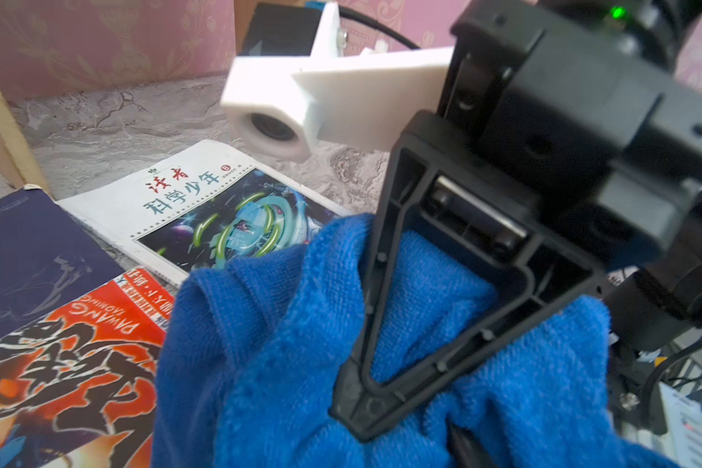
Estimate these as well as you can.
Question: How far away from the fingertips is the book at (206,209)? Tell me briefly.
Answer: Something like 30.1 centimeters.

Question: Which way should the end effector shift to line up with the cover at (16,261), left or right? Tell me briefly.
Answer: Left, as far as I can tell.

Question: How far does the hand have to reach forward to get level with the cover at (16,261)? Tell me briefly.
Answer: About 14.1 centimeters.

